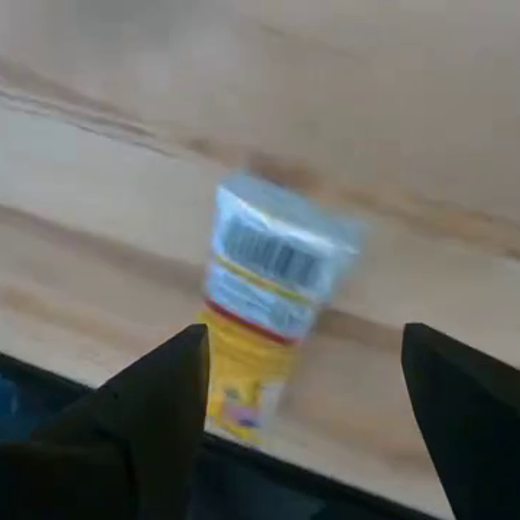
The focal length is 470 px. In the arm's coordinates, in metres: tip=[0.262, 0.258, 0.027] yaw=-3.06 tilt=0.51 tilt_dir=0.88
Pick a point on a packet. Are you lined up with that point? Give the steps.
Packet: at (262, 305)
Where the gripper would land: (330, 301)
Gap right in the picture ≈ -0.017 m
Gap up in the picture ≈ -0.003 m
Picture right, in the arm's axes = (cos(yaw), sin(yaw)) = (cos(-3.06), sin(-3.06)) = (-0.997, -0.082)
Picture up, in the arm's axes = (-sin(yaw), cos(yaw)) = (0.082, -0.997)
Move = gap right × picture right + gap up × picture up = -0.017 × (-0.997, -0.082) + (-0.003) × (0.082, -0.997) = (0.017, 0.004) m
Target = tip + move = (0.262, 0.258) + (0.017, 0.004) = (0.279, 0.262) m
Length of the move = √(0.017² + 0.004²) = 0.017 m
Lined up (within 0.02 m)? 0.017 < 0.02, so yes
